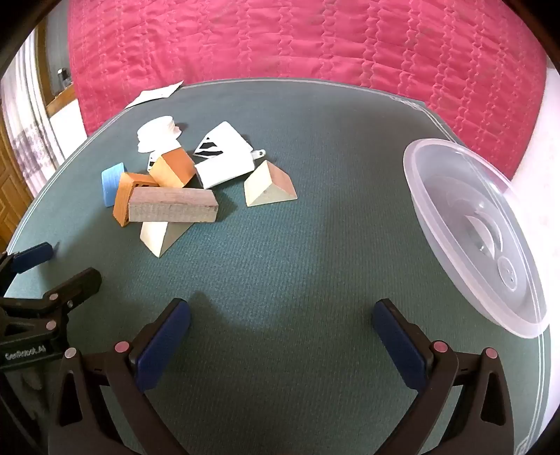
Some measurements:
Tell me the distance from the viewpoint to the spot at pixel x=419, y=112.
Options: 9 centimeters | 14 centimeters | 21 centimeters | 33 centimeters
33 centimeters
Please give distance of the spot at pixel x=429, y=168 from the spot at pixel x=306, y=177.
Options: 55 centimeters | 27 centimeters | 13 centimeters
13 centimeters
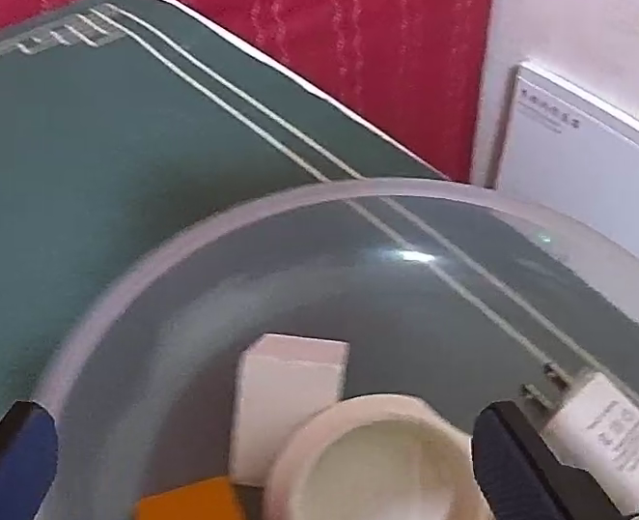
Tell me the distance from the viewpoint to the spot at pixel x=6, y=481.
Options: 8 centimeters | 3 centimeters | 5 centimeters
8 centimeters
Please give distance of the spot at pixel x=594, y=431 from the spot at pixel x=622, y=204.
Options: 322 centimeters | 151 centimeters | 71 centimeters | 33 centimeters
71 centimeters
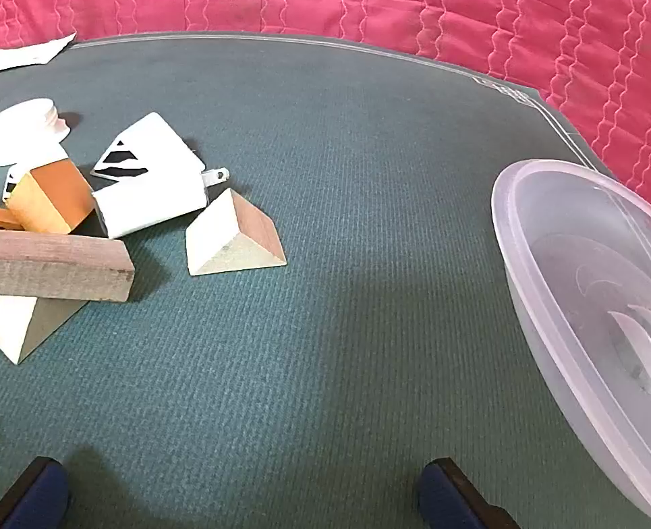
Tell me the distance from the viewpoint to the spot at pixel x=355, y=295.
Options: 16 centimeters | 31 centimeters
16 centimeters
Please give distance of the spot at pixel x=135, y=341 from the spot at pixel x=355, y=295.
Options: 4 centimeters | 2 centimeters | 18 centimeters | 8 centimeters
8 centimeters
